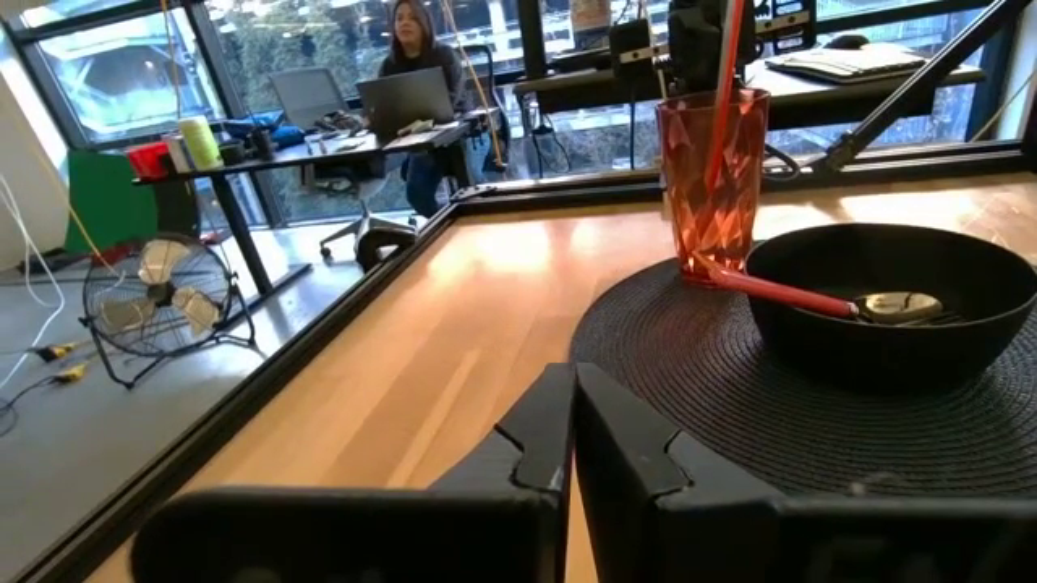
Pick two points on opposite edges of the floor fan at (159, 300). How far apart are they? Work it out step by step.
Actual size ≈ 54.9 cm
Opposite edges: (141, 247), (179, 355)
Size in pixels = √((179 - 141)² + (355 - 247)²) = 114 px
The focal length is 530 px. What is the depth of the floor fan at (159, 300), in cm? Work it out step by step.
Depth = focal length · actual size / size in pixels = 530 · 54.9 / 114 = 255.2 cm
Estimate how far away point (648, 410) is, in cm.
8.1
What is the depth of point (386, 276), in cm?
62.4
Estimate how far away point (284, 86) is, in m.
3.22
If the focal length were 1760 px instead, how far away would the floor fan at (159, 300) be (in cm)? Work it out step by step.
Depth = focal length · actual size / size in pixels = 1760 · 54.9 / 114 = 847.6 cm
